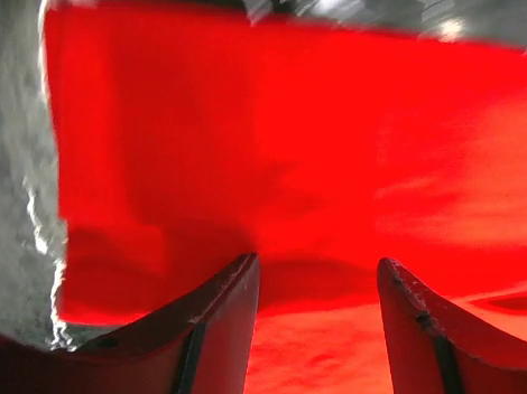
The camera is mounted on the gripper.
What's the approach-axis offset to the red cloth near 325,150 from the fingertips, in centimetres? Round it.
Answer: About 2 cm.
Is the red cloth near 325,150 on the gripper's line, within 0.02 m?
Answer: No.
